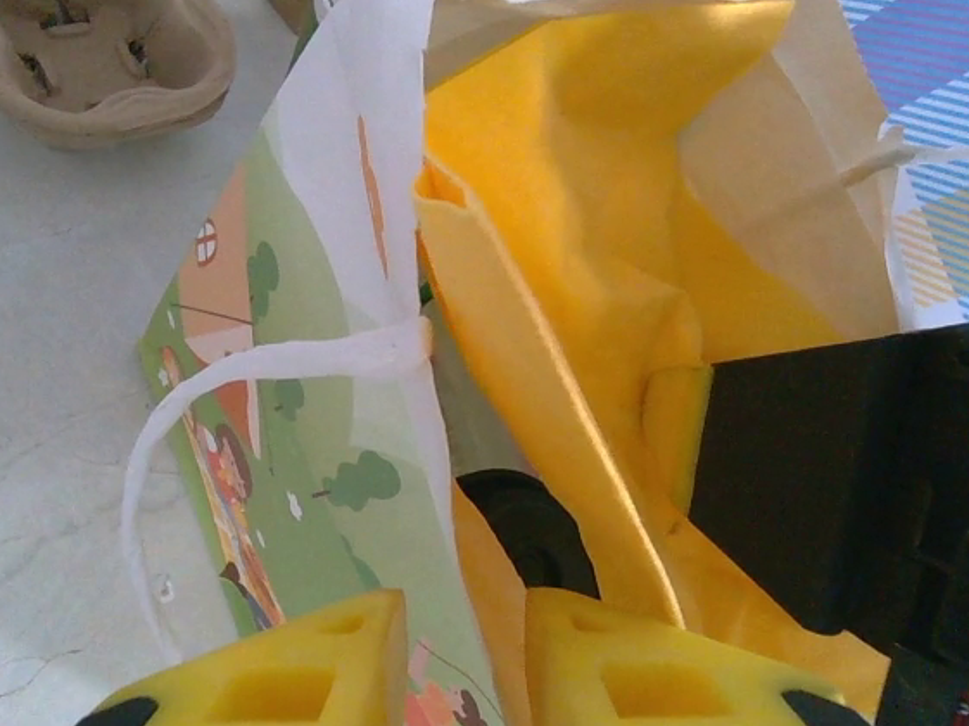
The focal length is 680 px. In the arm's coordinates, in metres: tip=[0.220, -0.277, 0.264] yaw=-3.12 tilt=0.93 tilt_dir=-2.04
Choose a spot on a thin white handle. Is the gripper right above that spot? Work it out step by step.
Thin white handle: at (387, 353)
Where the gripper would land: (159, 610)
Error right in the picture ≈ -0.016 m (measured parallel to the ground, though from here the point appears right of the landing spot)
Error up in the picture ≈ 0.035 m
Picture right, in the arm's axes = (cos(yaw), sin(yaw)) = (cos(-3.12), sin(-3.12)) = (-1.000, -0.022)
Picture up, in the arm's axes = (-sin(yaw), cos(yaw)) = (0.022, -1.000)
Move = error right · picture right + error up · picture up = -0.016 · (-1.000, -0.022) + 0.035 · (0.022, -1.000) = (0.017, -0.035) m
New position = tip + move = (0.220, -0.277) + (0.017, -0.035) = (0.237, -0.312) m
Length of the move = √(0.017² + (-0.035)²) = 0.039 m
Lined up (within 0.02 m)? 0.039 ≥ 0.02, so no
